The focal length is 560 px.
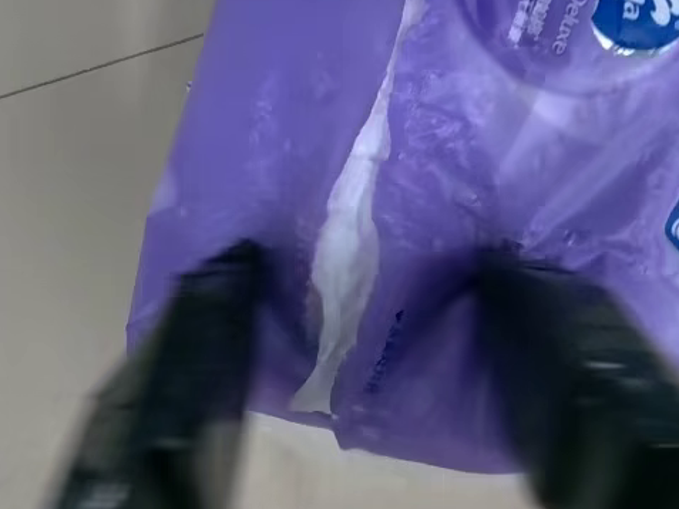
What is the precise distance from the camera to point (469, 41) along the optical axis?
88 millimetres

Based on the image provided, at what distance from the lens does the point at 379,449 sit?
95 millimetres

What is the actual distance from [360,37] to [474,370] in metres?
0.057

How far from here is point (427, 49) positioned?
8.8 cm

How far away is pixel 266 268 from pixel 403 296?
0.075ft

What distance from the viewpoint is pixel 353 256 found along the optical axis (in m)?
0.092

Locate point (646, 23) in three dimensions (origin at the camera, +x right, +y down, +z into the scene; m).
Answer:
(0.050, -0.038, 0.091)

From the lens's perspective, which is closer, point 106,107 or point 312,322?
point 312,322

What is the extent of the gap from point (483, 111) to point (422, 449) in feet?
0.186

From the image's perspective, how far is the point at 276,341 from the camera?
0.092 meters

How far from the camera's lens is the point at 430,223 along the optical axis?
0.091m

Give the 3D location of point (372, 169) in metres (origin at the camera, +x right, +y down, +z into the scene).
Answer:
(0.005, -0.014, 0.090)

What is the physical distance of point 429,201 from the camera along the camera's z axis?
3.59 inches

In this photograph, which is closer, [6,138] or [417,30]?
[417,30]

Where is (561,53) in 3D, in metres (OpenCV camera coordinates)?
(0.036, -0.032, 0.090)

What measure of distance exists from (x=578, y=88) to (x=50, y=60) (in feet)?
0.486

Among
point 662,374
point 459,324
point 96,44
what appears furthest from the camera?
point 96,44

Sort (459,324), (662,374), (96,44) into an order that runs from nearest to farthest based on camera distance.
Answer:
(662,374) < (459,324) < (96,44)

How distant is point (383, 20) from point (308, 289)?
4.5 cm

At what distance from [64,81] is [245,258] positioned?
4.67 inches

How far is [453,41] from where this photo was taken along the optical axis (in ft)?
0.288

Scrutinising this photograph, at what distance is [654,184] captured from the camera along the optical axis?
3.89 inches

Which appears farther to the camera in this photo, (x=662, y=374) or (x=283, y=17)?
(x=283, y=17)
